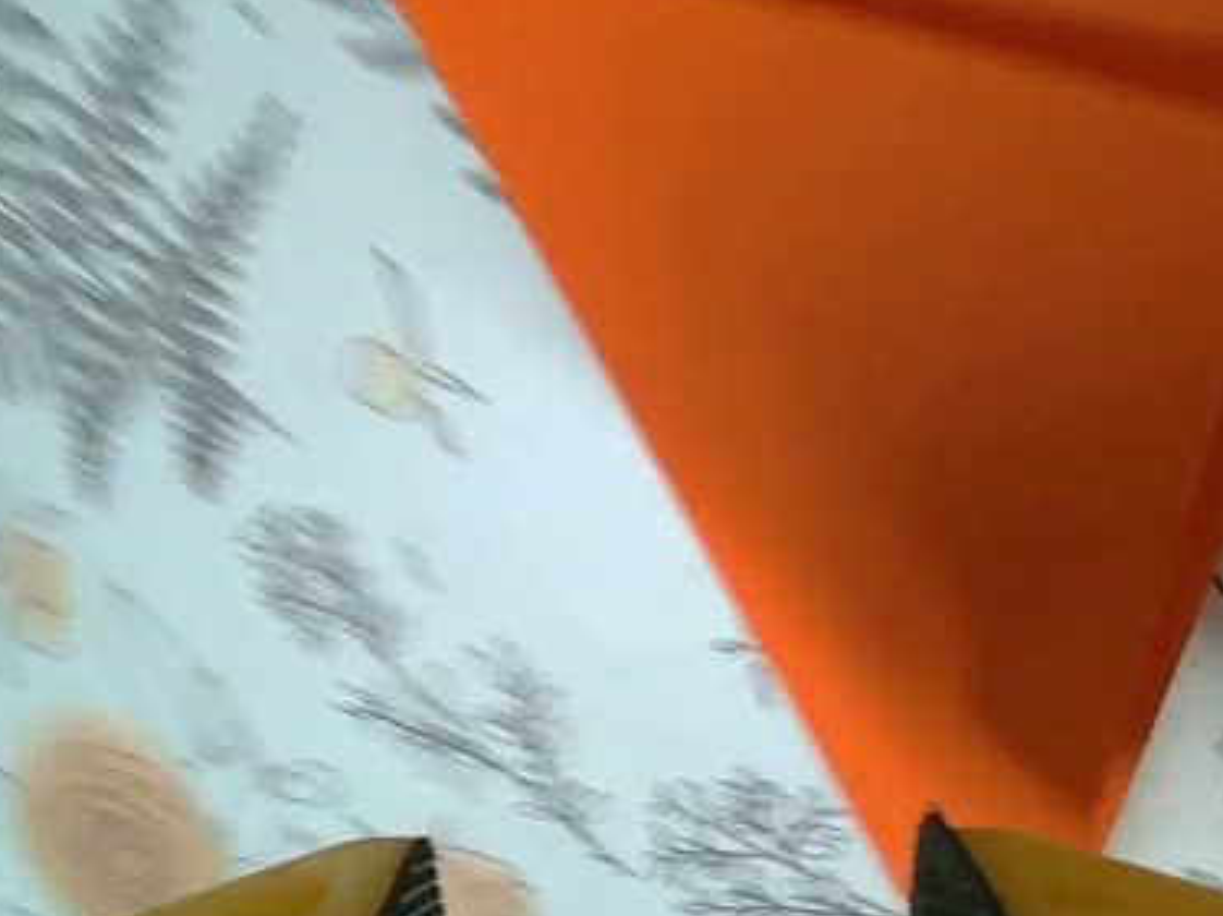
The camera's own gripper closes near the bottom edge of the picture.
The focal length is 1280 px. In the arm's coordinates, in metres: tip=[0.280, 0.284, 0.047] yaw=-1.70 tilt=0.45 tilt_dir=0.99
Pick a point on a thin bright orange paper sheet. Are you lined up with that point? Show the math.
Thin bright orange paper sheet: pixel (920, 178)
Spot straight below the gripper: (817, 691)
Error right in the picture ≈ 0.009 m
Error up in the picture ≈ 0.050 m
Picture right, in the arm's axes = (cos(yaw), sin(yaw)) = (cos(-1.70), sin(-1.70)) = (-0.129, -0.992)
Picture up, in the arm's axes = (-sin(yaw), cos(yaw)) = (0.992, -0.129)
Move = error right * picture right + error up * picture up = 0.009 * (-0.129, -0.992) + 0.050 * (0.992, -0.129) = (0.048, -0.015) m
New position = tip + move = (0.280, 0.284) + (0.048, -0.015) = (0.328, 0.269) m
Length of the move = sqrt(0.048^2 + (-0.015)^2) = 0.050 m
Lined up (within 0.02 m)? 0.050 >= 0.02, so no
